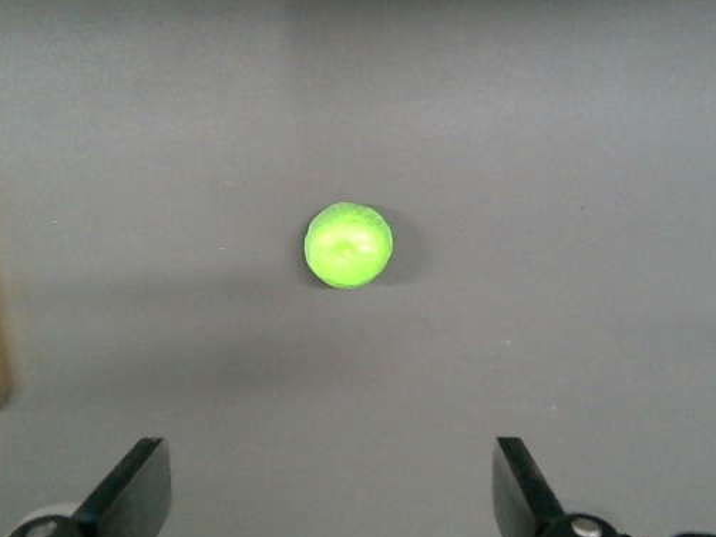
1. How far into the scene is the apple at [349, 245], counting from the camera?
Around 0.448m.
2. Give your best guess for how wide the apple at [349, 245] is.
0.075m
